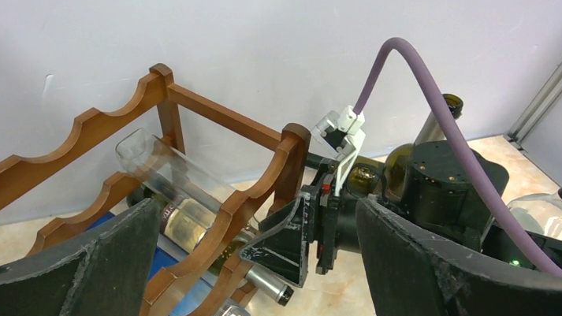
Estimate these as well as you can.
(1) Would a robot that believes the bottle near 549,214 is further right than the scalloped rail near 18,173 in this view be mistaken?
Solution: no
(2) Which direction should the scalloped rail near 18,173 be nudged, left or right, to bring it sideways toward the bottle near 549,214 in the picture?
Solution: right
